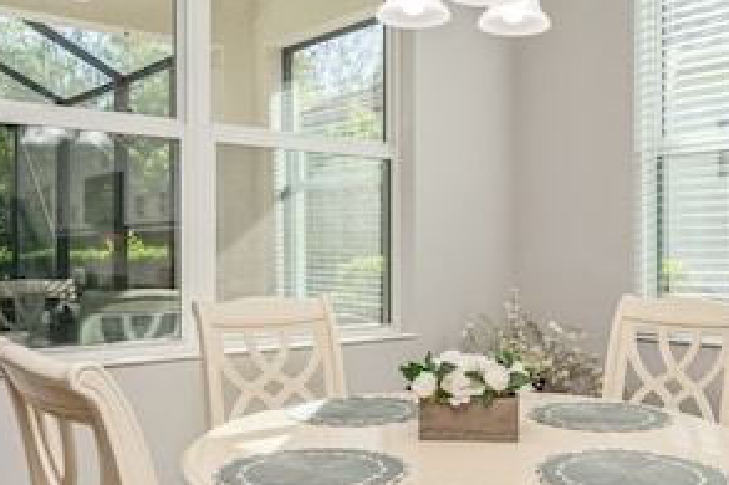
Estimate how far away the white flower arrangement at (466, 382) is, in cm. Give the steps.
Opposite edges: (402, 378), (533, 378)
True span ≈ 28.1 cm
Span in the image = 533 − 402 = 131 px
Focal length ≈ 840 px
Distance from the camera = focal length × true span ÷ span in the image = 840 × 28.1 ÷ 131 = 180.2 cm
